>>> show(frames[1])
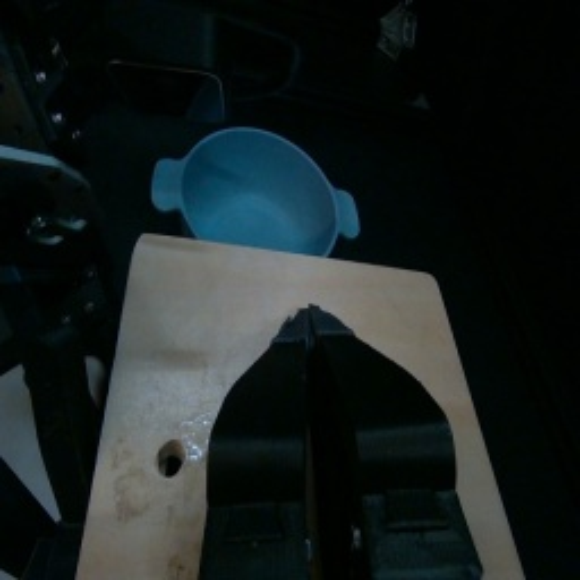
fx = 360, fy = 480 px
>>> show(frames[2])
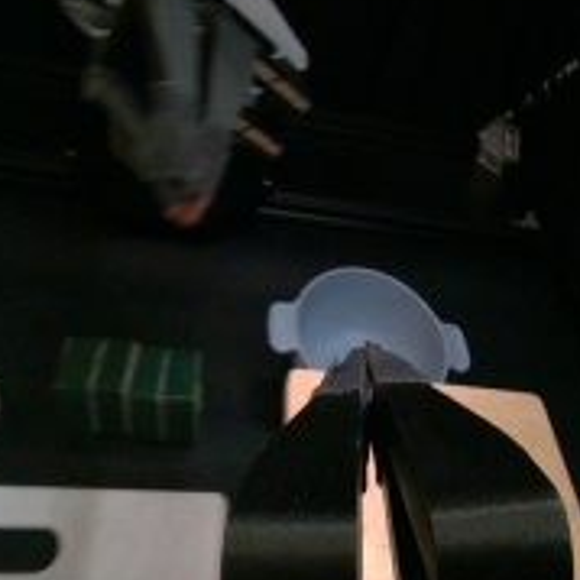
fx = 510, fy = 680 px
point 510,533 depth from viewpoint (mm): 68
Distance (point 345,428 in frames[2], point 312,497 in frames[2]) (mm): 19
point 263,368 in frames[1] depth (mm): 97
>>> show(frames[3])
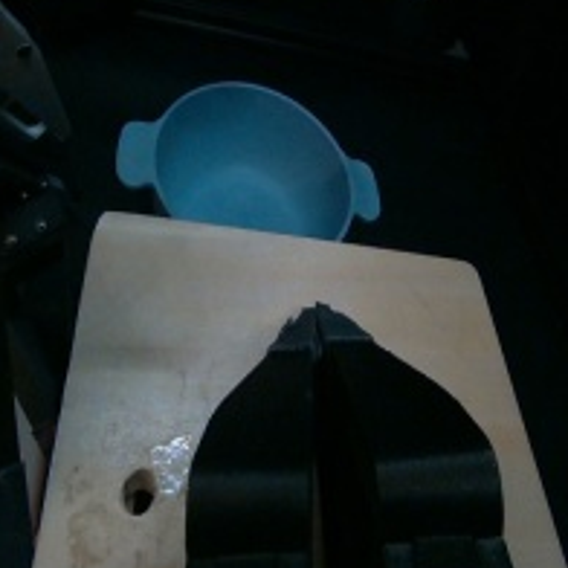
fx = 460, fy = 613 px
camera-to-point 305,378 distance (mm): 98
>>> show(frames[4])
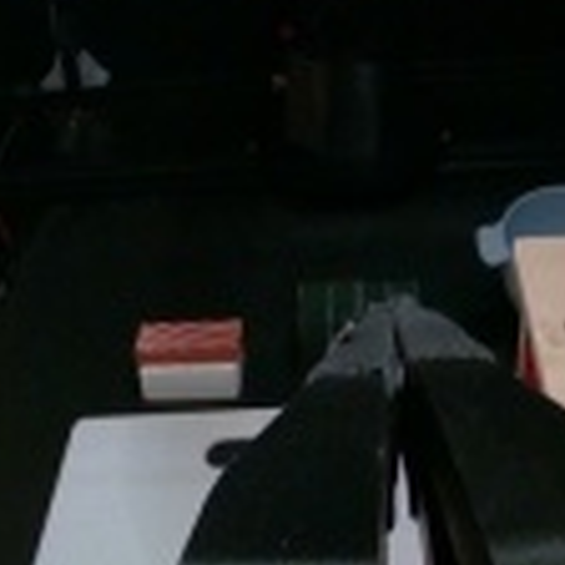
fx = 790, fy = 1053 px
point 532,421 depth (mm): 93
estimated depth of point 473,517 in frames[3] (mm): 71
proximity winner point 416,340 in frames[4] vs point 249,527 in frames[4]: point 249,527 in frames[4]
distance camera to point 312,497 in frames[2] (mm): 77
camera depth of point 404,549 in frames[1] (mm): 65
